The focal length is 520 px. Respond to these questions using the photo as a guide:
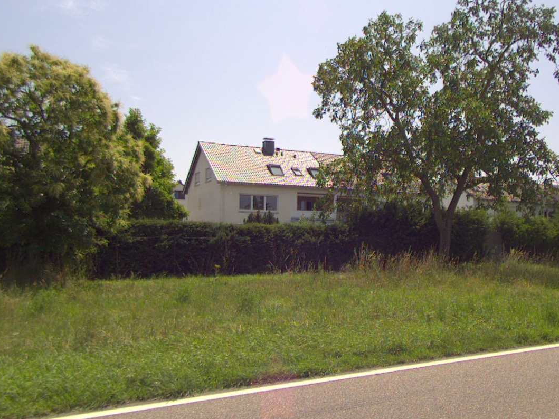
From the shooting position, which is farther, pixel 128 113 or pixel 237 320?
pixel 128 113

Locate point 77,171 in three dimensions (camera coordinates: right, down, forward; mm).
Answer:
(-5290, -938, 13940)

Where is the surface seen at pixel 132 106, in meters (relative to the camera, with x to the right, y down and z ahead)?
(-6.49, -4.37, 23.57)

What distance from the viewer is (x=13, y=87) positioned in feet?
44.7

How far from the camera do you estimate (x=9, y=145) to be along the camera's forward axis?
12852 mm

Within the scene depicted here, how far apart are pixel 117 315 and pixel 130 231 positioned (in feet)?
31.7

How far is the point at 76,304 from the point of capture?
28.0ft

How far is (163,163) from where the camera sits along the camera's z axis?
24429 mm

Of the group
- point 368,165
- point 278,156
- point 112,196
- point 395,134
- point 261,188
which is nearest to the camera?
point 112,196

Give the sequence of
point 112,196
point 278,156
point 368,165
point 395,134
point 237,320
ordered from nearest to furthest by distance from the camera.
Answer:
point 237,320 < point 112,196 < point 395,134 < point 368,165 < point 278,156

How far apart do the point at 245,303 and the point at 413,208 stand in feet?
47.7

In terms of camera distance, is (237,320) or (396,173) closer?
(237,320)

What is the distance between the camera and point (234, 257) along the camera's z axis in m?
18.2

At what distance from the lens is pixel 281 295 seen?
9.97m

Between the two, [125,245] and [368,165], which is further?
[368,165]

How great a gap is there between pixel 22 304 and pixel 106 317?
1602 millimetres

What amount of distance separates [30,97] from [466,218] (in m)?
18.4

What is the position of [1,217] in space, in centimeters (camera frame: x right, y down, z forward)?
(-707, 20, 1360)

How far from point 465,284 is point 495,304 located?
10.2ft

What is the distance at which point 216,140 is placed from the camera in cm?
5299

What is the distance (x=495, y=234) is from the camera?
24.2 metres

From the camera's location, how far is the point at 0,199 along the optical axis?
13255mm

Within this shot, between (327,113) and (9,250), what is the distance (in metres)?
12.6
